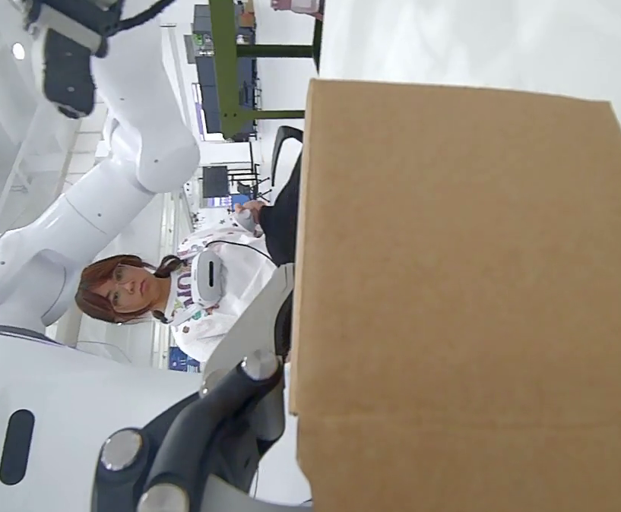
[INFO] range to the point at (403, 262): 7.0 centimeters.
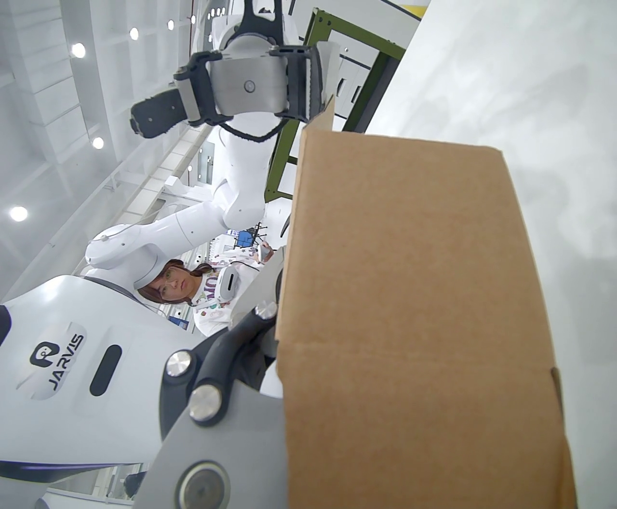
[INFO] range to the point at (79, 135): 379.9 centimeters.
